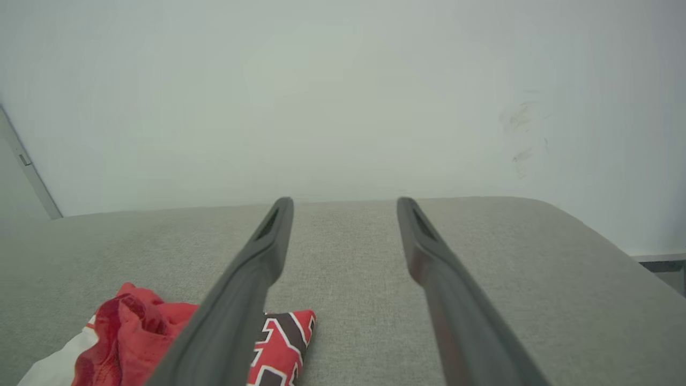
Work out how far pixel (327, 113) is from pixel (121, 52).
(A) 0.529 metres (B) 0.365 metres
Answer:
(A)
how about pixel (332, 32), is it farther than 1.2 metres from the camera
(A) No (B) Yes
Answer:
(A)
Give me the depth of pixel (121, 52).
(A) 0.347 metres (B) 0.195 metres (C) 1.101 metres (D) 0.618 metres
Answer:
(D)
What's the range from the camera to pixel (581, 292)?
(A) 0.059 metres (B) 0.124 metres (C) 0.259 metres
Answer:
(C)
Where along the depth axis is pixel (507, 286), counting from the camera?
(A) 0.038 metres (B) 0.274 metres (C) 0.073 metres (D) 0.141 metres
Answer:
(B)
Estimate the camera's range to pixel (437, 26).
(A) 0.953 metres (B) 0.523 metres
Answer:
(B)
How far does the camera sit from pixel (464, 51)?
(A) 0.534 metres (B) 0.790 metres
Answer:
(A)
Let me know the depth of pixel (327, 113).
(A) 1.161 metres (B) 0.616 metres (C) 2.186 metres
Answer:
(B)
